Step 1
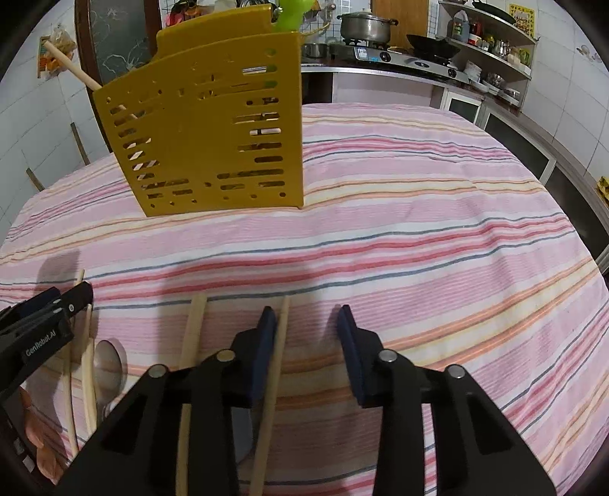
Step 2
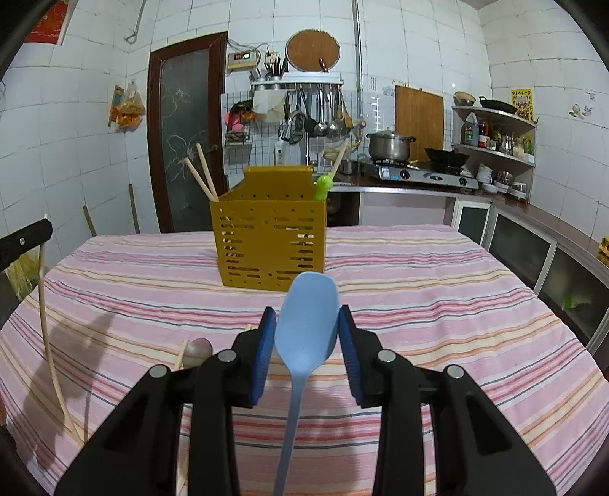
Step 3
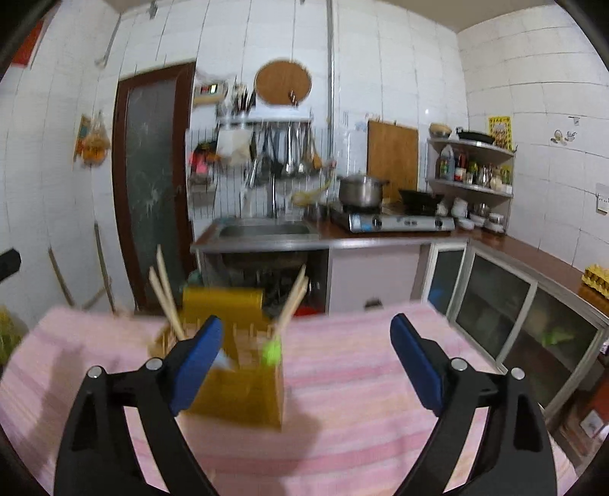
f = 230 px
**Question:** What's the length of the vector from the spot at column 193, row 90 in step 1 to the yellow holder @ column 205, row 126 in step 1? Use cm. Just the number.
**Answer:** 2.7

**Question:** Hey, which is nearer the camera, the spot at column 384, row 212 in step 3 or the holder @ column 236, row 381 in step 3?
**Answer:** holder @ column 236, row 381 in step 3

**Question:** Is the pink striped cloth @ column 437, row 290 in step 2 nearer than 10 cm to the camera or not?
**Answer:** no

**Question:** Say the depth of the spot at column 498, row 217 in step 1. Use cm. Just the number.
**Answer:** 16.3

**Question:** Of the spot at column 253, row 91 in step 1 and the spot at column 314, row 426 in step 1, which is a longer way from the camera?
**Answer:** spot at column 253, row 91 in step 1

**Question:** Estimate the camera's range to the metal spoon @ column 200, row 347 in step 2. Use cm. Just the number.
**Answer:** 21.3

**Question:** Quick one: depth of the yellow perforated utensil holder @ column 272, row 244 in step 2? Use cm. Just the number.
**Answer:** 30.1

